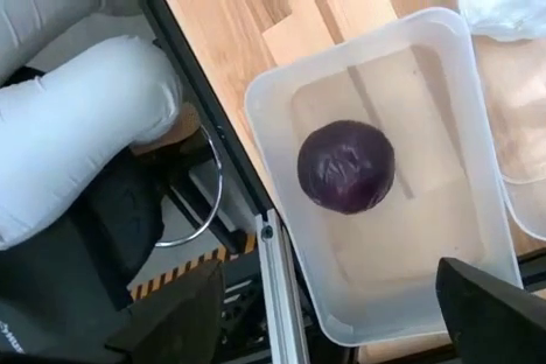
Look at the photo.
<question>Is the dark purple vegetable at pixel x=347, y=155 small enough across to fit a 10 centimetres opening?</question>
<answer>Yes</answer>
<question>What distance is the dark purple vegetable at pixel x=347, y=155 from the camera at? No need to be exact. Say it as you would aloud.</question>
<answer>Twenty-four centimetres</answer>
